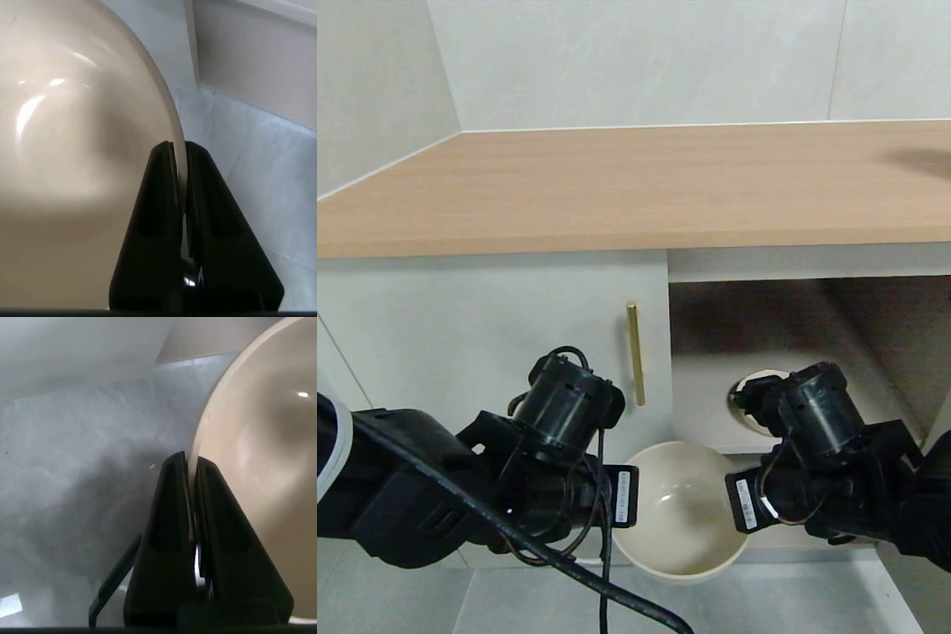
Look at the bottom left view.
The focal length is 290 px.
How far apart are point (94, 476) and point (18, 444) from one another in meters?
0.167

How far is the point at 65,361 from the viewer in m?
0.381

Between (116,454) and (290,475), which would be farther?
(116,454)

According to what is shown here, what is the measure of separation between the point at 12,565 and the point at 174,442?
46.1cm

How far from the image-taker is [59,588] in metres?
0.681

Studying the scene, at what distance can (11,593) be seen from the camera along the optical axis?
66.1 cm

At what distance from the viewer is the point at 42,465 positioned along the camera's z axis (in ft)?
2.040

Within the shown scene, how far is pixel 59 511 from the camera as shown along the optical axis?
647 millimetres

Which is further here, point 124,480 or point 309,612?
point 124,480

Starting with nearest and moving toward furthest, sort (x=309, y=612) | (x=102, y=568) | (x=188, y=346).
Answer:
(x=309, y=612)
(x=188, y=346)
(x=102, y=568)

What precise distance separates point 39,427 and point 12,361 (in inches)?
10.84

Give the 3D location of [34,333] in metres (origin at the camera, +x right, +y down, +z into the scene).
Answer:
(-0.120, -0.137, 0.282)

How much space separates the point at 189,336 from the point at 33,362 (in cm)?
26.5

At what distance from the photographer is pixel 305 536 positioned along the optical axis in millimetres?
165

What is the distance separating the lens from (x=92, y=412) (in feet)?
2.022

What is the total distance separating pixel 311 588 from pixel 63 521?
1.921 feet

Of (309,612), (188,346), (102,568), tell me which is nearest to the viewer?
(309,612)

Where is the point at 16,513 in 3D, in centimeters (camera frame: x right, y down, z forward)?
(-30.9, 8.3, 63.3)

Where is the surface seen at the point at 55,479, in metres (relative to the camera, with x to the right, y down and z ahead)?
(-0.222, 0.009, 0.632)

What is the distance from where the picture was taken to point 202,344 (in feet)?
1.633

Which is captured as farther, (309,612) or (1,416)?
(1,416)

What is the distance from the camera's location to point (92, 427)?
0.622m

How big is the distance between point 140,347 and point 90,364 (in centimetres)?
8.1
